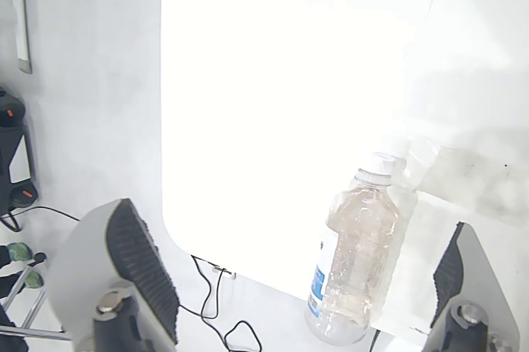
From the image, estimate how long the bottle located at <350, 282> really is. Report lengths in centimeters. Answer in a sentence. The true length of the bottle located at <350, 282>, not its pixel size, is 19 centimetres.
Checking: how far is the bottle located at <350, 282> from my camera right now, in centimeters? Answer in a sentence. The photo places the bottle located at <350, 282> at a depth of 28 centimetres.
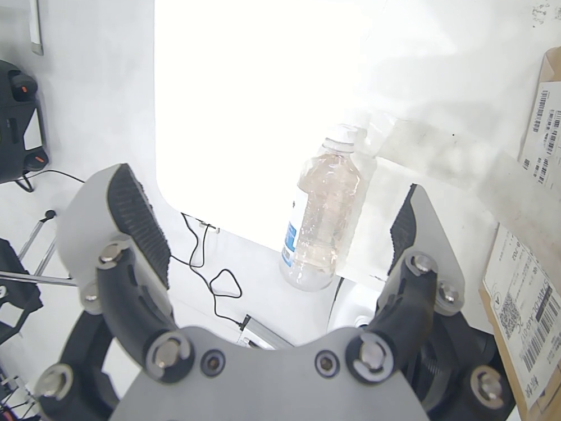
Checking: how far is the white shipping label located at <536, 322> from my camera right now, in centimeters? Answer in a sentence. The photo places the white shipping label located at <536, 322> at a depth of 15 centimetres.
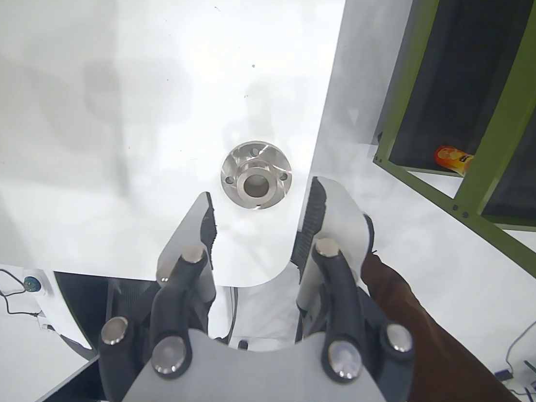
Checking: how far is the orange can located at <450, 158> from my camera right now, in centimeters? Answer in a sentence. The photo places the orange can located at <450, 158> at a depth of 64 centimetres.
